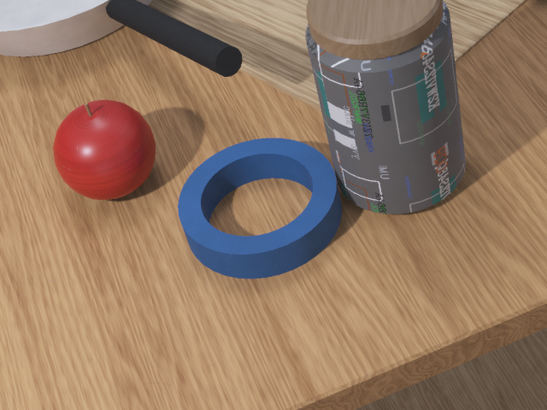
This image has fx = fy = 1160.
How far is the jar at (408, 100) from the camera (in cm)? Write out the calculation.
Real span ~ 8.5 cm
Edge pixels: (321, 110), (458, 95)
Span in pixels = sqrt((458 - 321)**2 + (110 - 95)**2) = 138 px
Distance from the camera = focal length * real span / span in pixels = 1160 * 8.5 / 138 = 71.4 cm
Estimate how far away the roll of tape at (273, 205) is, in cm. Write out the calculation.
Real span ~ 10.4 cm
Edge pixels: (182, 225), (338, 191)
Span in pixels = sqrt((338 - 182)**2 + (225 - 191)**2) = 160 px
Distance from the camera = focal length * real span / span in pixels = 1160 * 10.4 / 160 = 75.4 cm
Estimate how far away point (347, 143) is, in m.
0.726
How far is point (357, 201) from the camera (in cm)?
76.5
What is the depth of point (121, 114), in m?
0.796
